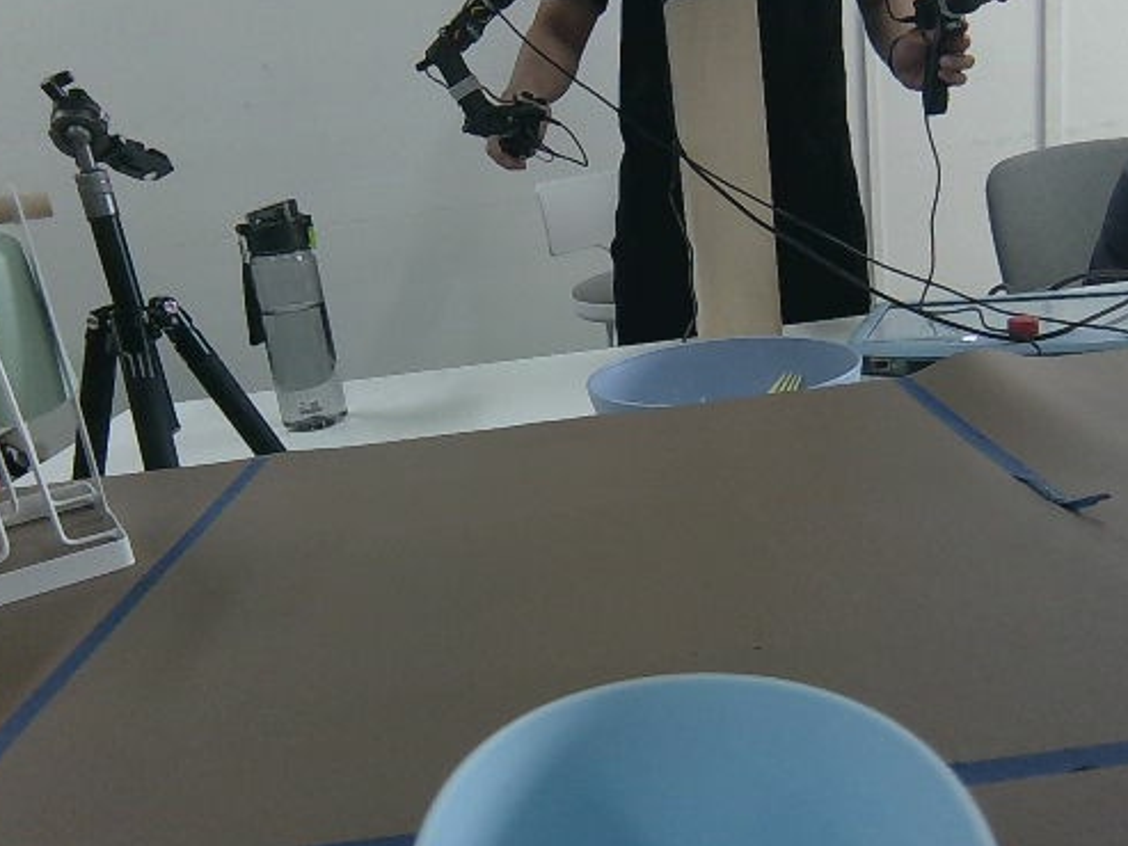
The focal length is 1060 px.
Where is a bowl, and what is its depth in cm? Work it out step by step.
Position in the image: (687, 373)
Opposite edges: (586, 385), (857, 352)
Apparent size = √((857 − 586)² + (385 − 352)²) = 273 px
Real size ≈ 19.9 cm
Distance from the camera = focal length × real size ÷ apparent size = 1060 × 19.9 ÷ 273 = 77.3 cm
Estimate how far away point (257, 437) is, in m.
0.870
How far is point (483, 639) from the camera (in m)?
0.394
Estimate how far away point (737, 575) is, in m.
0.420
